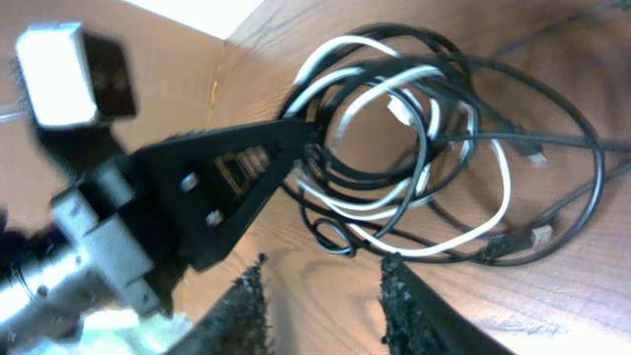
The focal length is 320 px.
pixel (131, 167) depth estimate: 13.6 centimetres.
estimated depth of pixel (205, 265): 15.2 centimetres.
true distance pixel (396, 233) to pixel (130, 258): 24.4 centimetres.
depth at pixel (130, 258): 12.9 centimetres.
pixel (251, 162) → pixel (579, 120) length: 21.0 centimetres.
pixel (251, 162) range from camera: 16.0 centimetres.
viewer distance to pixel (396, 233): 31.5 centimetres.
